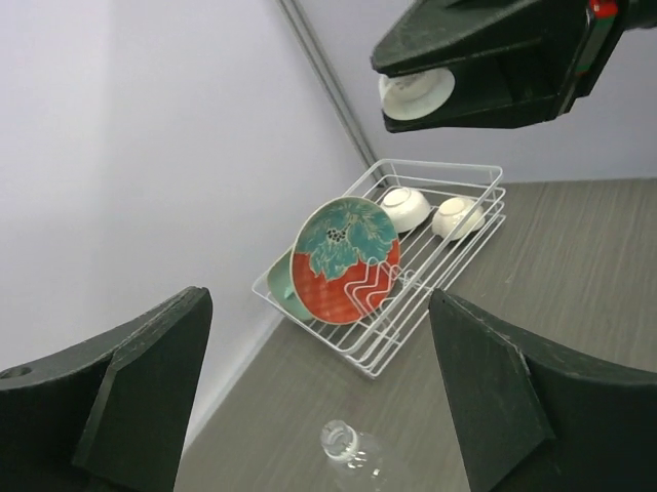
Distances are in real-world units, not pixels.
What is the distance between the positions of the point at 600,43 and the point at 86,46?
688 millimetres

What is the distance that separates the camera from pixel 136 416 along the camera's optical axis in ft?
0.309

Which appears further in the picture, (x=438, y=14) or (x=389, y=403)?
(x=389, y=403)

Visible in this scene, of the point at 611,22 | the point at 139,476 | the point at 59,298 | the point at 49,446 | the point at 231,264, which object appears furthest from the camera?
the point at 231,264

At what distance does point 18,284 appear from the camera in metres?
0.565

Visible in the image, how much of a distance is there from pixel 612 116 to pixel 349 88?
1.694 feet

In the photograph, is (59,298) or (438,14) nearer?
(438,14)

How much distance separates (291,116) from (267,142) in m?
0.089

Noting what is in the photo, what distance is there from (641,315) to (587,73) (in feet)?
1.477

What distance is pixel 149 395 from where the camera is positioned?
3.96 inches

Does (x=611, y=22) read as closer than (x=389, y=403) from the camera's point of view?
Yes

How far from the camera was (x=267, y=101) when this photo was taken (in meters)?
0.829

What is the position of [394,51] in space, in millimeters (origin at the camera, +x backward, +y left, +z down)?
(-158, -26, -77)

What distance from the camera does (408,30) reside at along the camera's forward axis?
0.160 m

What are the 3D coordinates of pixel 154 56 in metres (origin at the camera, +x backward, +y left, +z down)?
(-0.671, 0.294, -0.322)

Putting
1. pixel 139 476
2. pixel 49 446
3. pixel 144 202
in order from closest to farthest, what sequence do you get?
pixel 49 446, pixel 139 476, pixel 144 202

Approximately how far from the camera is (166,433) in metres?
0.112

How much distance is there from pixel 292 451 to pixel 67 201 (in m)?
0.507

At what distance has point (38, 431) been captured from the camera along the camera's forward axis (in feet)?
0.211

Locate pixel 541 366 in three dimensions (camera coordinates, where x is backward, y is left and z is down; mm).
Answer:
(-76, -40, 22)

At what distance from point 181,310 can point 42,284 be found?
0.594m

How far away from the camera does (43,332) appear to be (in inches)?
23.16

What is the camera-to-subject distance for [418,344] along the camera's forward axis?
24.83 inches
